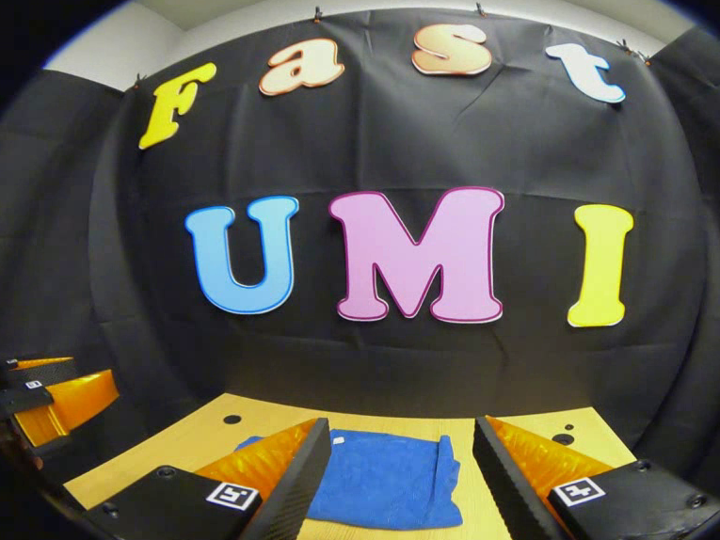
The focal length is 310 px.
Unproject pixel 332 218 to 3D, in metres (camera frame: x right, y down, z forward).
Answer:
(-0.060, -0.126, 0.641)

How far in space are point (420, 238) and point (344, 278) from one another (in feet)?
0.625

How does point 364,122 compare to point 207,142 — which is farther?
point 207,142

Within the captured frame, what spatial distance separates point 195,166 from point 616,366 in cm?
125.2

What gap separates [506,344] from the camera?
23.10 inches

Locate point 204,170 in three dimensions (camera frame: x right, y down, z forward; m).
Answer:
(-0.420, -0.305, 0.692)

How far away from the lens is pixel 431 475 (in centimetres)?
43.5

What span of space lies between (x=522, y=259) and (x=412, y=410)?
507mm

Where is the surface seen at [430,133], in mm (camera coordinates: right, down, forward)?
(137, -325, 555)

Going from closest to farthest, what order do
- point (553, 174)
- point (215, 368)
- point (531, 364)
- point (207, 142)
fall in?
point (553, 174) < point (531, 364) < point (207, 142) < point (215, 368)

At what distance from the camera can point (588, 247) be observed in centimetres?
50.2

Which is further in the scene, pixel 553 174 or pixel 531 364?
pixel 531 364

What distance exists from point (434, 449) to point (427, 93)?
887 mm

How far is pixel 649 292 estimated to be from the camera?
46.3 cm

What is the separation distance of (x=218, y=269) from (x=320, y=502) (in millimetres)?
641

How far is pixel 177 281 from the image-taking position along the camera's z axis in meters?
0.762

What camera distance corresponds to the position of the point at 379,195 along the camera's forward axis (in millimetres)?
603

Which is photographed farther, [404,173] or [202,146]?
[202,146]

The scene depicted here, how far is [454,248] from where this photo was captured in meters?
0.577

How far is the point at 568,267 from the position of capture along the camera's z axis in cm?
52.1

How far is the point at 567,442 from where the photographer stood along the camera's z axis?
460mm

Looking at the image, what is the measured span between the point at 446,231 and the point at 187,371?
924 millimetres

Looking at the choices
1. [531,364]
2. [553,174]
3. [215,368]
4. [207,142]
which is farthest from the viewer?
[215,368]
